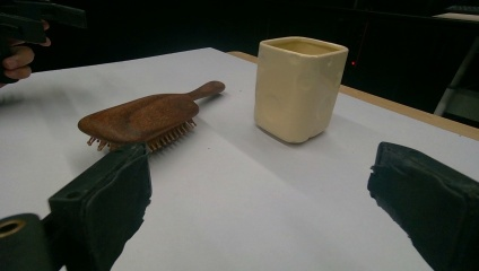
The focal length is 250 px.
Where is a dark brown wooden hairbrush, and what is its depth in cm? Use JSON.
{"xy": [151, 120], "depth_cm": 25.4}
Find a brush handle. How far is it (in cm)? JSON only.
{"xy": [214, 87], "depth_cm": 39.6}
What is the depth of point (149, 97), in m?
0.298
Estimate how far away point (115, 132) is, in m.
0.231
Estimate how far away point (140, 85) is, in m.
0.449
